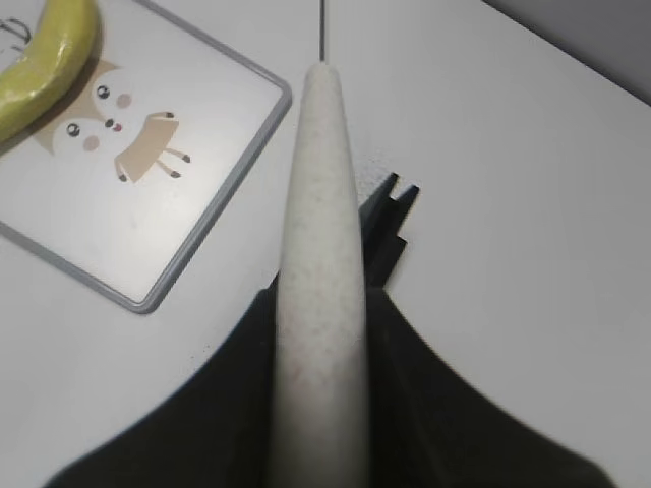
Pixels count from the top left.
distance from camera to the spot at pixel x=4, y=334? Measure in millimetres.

Approximately 358 millimetres.

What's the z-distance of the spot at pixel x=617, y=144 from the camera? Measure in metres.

Approximately 0.451 metres.

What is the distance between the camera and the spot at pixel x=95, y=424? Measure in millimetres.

Approximately 356 millimetres.

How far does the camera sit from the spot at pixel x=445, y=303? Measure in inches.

Approximately 16.0 inches.

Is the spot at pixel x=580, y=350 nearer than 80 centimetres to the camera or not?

Yes.

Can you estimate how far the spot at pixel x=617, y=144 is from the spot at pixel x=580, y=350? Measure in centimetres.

Approximately 18.7 centimetres.

